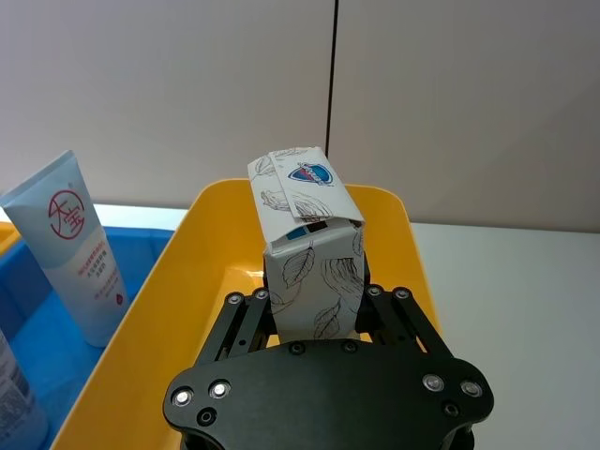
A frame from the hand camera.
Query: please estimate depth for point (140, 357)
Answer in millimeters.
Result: Around 252 millimeters.
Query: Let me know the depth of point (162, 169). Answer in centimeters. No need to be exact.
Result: Around 50 centimeters.
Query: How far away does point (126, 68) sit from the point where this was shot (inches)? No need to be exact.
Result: Around 16 inches.
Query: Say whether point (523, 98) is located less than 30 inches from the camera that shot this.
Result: Yes.
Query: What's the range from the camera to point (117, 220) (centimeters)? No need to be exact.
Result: Around 51 centimeters.
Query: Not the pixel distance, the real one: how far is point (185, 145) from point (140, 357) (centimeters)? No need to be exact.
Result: Around 30 centimeters.
